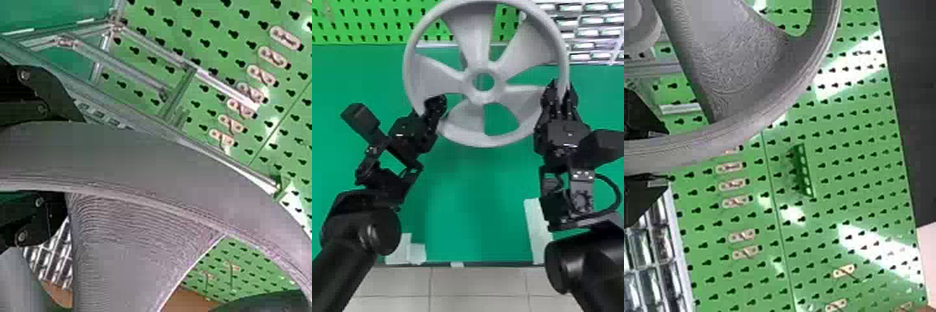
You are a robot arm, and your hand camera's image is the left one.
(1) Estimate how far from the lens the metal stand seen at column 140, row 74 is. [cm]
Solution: 50.5 centimeters
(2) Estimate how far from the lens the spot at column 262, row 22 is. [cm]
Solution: 62.3 centimeters
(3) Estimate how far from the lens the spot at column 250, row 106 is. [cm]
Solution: 69.2 centimeters
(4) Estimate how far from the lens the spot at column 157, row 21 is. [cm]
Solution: 67.7 centimeters
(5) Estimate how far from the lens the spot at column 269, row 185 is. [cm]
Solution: 34.3 centimeters
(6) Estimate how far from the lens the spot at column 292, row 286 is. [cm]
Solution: 101.3 centimeters
